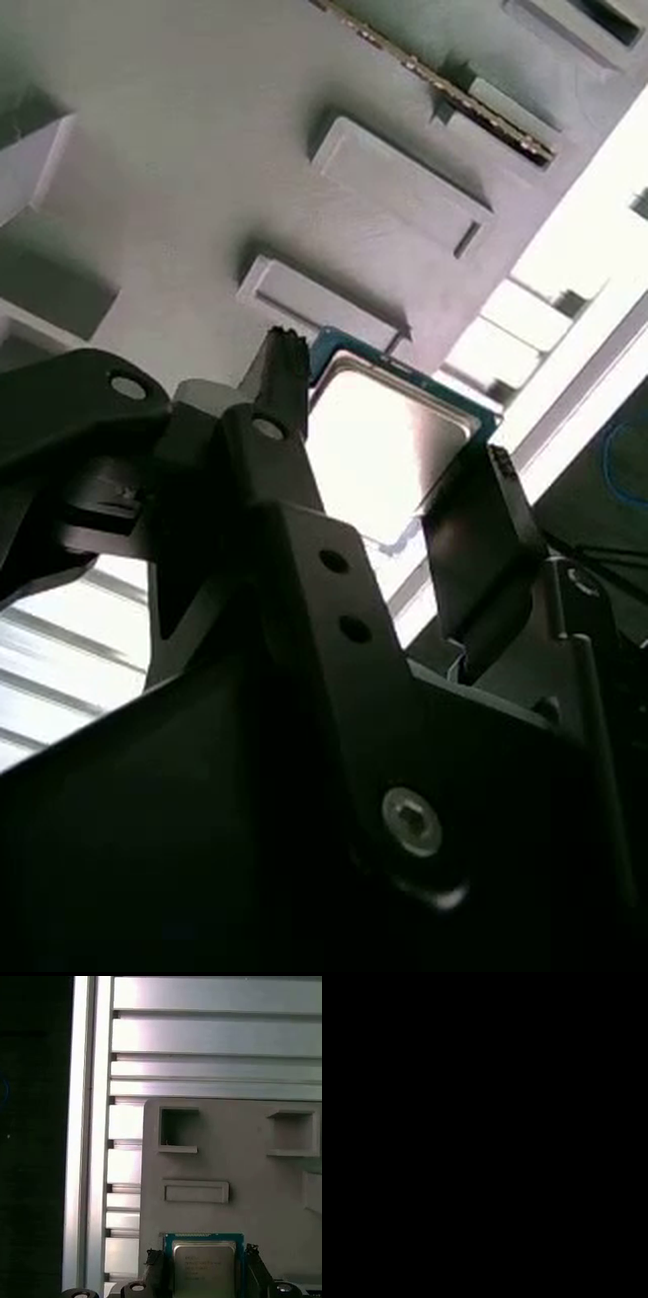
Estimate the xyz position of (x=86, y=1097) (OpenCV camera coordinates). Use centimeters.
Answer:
(-6.8, -3.6, 30.1)

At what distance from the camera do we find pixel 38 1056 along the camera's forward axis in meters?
1.223

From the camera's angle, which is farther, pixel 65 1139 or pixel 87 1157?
pixel 65 1139

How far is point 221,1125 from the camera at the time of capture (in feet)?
0.927

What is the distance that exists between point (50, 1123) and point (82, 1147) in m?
0.972

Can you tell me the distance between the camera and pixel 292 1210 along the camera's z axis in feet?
0.901

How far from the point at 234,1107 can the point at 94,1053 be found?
13.8cm

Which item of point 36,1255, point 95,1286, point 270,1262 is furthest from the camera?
point 36,1255

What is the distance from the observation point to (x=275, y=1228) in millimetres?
275

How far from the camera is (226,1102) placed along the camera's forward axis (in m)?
0.283

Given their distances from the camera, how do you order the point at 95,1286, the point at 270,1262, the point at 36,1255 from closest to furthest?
the point at 270,1262 < the point at 95,1286 < the point at 36,1255

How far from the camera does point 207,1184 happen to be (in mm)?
271

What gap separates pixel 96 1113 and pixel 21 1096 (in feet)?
3.402

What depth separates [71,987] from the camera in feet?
4.000

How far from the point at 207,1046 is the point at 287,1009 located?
82 mm

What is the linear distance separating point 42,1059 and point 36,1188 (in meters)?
0.470

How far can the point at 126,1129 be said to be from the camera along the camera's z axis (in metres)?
0.296

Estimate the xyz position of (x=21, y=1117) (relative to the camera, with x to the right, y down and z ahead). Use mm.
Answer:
(-511, -71, 1219)

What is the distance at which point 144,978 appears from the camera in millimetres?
300

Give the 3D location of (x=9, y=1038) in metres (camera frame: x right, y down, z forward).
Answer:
(-0.560, -0.366, 1.234)

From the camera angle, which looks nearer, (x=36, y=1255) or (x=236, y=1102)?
(x=236, y=1102)

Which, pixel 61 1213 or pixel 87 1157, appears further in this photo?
pixel 61 1213

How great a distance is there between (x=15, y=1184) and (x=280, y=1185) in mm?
1130
